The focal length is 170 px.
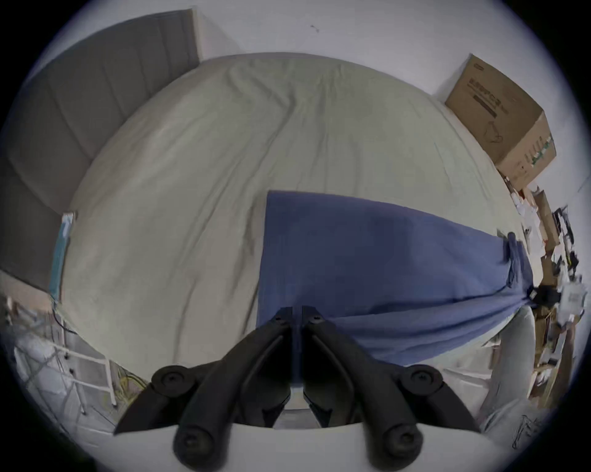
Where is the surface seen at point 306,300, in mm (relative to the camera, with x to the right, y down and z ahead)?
(9, 53, 138)

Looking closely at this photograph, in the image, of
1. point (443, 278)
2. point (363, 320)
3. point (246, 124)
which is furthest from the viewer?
point (246, 124)

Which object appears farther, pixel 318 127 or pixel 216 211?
pixel 318 127

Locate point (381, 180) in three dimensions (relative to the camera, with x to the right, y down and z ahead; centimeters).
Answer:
(11.4, -7.5, 20.9)

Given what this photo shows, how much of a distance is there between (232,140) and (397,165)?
249mm

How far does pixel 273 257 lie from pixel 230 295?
5.1 centimetres

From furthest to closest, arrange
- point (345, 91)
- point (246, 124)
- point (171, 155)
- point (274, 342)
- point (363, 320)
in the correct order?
point (345, 91), point (246, 124), point (171, 155), point (363, 320), point (274, 342)

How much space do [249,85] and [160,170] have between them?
0.962ft

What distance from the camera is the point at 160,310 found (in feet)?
0.401

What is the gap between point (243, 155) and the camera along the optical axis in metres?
0.202

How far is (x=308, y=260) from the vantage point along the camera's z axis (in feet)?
0.498

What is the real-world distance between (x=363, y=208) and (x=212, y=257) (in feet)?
0.521

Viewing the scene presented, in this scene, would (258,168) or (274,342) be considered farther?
(258,168)

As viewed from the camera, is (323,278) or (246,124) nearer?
(323,278)

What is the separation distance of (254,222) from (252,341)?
116 mm

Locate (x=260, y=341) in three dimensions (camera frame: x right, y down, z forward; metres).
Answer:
(-0.016, 0.048, 0.070)

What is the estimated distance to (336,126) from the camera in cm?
24.8

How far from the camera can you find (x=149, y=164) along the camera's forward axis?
0.616 ft

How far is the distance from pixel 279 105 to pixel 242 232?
258 mm

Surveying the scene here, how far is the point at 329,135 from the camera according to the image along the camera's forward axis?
0.770 feet

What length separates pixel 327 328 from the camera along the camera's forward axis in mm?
78

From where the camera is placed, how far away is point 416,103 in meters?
0.411

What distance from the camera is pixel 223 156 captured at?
0.651 feet
